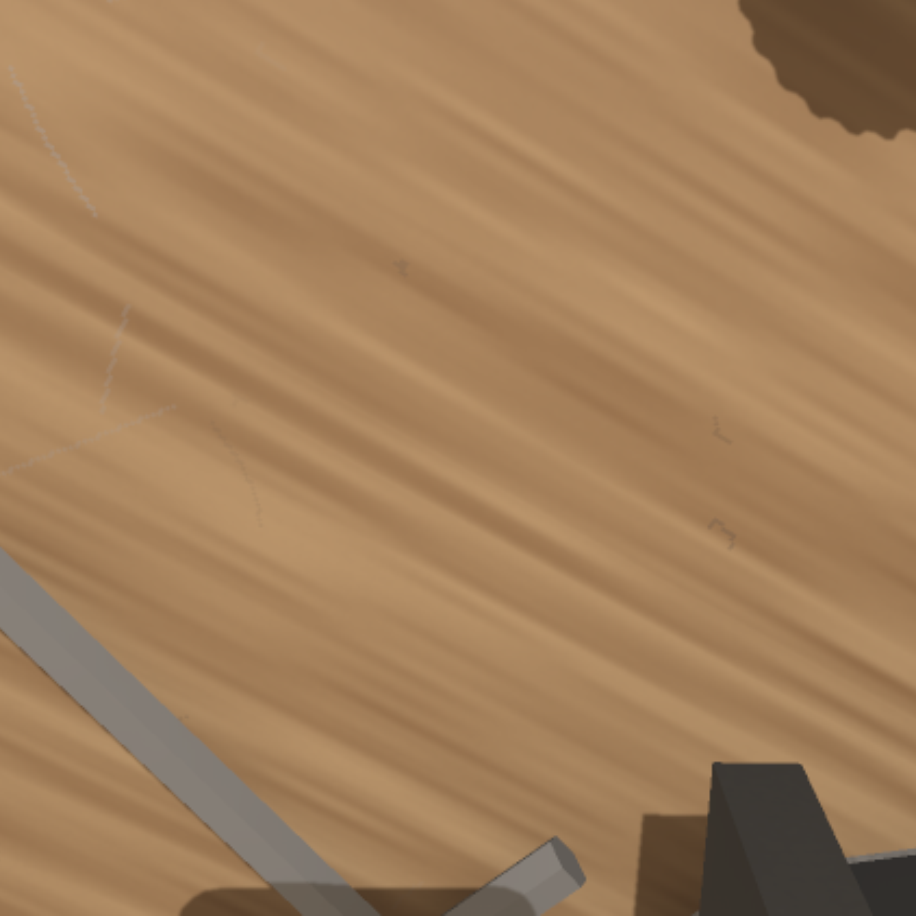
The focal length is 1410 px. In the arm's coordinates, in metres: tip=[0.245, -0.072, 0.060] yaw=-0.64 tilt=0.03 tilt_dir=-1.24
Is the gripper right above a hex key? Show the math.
Hex key: pixel (205, 771)
Going straight down, the gripper lands at: (286, 680)
Error right in the image ~ -0.007 m
Error up in the image ~ -0.007 m
Image right, in the arm's axes = (cos(yaw), sin(yaw)) = (cos(-0.64), sin(-0.64)) = (0.802, -0.597)
Image up, in the arm's axes = (-sin(yaw), cos(yaw)) = (0.597, 0.802)
Move = error right * image right + error up * image up = -0.007 * (0.802, -0.597) + (-0.007) * (0.597, 0.802) = (-0.010, -0.001) m
New position = tip + move = (0.245, -0.072) + (-0.010, -0.001) = (0.235, -0.073) m
Distance to move = sqrt((-0.010)**2 + (-0.001)**2) = 0.010 m
Lined up (within 0.02 m)? 0.010 < 0.02, so yes
